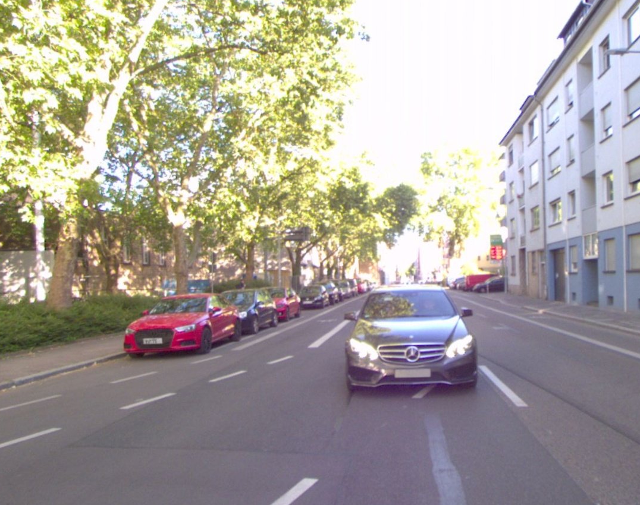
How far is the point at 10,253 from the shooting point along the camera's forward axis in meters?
40.4

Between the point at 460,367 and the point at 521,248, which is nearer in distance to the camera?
the point at 460,367

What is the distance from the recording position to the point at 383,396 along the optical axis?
762 cm

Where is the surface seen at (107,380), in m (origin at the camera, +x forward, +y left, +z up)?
(10.76, 3.87, -2.46)

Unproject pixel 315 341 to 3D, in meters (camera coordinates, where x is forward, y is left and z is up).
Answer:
(15.07, -0.03, -2.52)

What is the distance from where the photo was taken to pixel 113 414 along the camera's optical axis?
774 centimetres

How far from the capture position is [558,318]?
818 inches

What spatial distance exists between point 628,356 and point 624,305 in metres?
10.7

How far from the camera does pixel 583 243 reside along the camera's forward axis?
80.3 ft

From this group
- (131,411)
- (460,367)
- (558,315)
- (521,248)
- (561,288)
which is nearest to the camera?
(460,367)

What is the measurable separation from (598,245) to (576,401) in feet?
59.8

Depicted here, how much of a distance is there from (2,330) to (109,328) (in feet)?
11.8

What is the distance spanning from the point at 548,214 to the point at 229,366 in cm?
2504

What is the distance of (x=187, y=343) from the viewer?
12.3 meters

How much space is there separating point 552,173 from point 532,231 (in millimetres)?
5400

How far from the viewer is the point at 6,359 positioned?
504 inches

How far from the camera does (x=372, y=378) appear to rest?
6.77 m

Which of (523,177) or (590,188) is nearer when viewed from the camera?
(590,188)

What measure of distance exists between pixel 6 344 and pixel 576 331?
48.9ft

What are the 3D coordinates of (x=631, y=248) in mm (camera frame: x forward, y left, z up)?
(19131, -11962, 148)

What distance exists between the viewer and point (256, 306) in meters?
18.1

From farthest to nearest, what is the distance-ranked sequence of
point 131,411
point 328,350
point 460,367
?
point 328,350
point 131,411
point 460,367

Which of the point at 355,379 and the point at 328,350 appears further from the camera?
the point at 328,350
